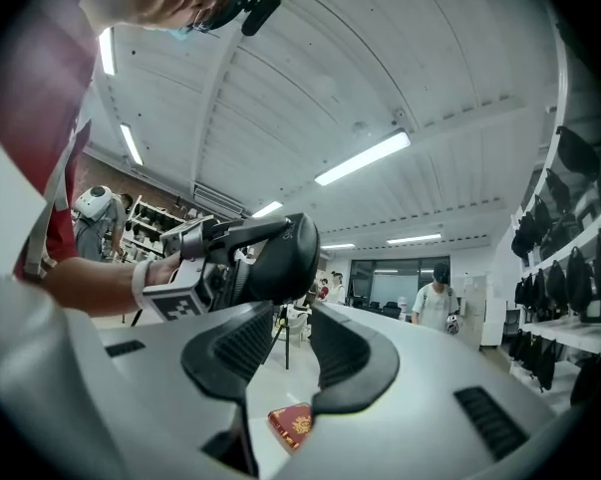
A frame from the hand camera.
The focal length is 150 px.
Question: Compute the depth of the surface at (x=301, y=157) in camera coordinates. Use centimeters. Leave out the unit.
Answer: 203

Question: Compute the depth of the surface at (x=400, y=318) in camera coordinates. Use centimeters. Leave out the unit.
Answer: 350

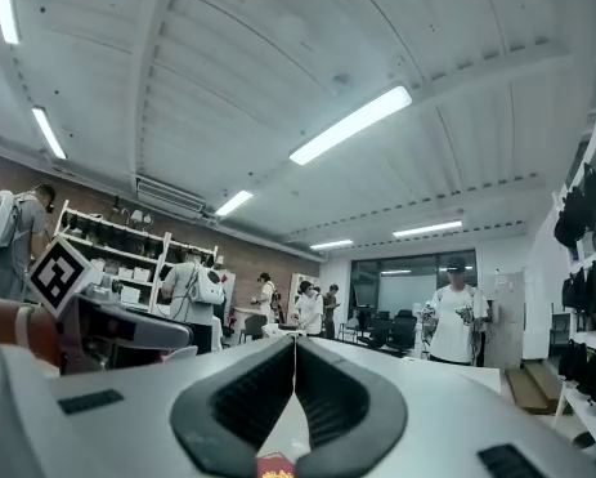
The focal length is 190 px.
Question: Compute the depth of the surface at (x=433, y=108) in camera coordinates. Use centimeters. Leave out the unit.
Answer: 138

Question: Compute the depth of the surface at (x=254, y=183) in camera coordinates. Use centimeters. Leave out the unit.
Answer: 311

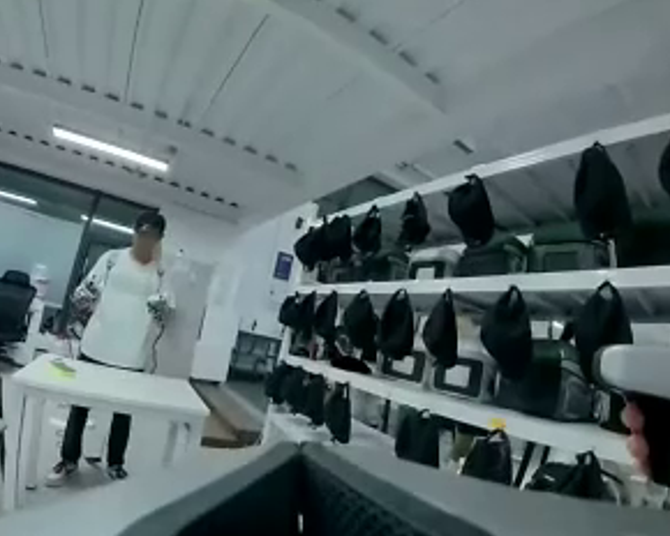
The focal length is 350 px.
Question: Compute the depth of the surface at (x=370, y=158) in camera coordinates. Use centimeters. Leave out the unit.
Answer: 302

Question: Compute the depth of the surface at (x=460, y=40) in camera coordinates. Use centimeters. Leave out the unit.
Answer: 181

